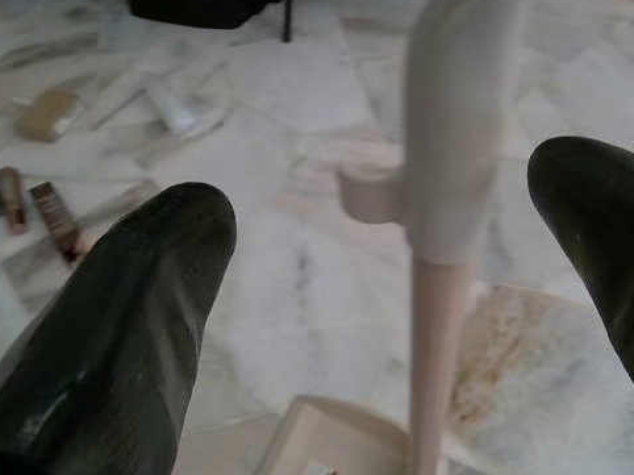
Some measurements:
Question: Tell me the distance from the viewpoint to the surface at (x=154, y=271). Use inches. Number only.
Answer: 2.7

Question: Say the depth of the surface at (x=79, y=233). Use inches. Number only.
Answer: 38.5

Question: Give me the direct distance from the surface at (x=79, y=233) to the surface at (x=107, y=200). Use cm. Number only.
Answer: 10.0

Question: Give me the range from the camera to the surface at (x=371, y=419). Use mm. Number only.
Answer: 736

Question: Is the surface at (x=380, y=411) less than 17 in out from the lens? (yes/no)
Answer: no

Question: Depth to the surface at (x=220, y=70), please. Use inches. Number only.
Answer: 50.2

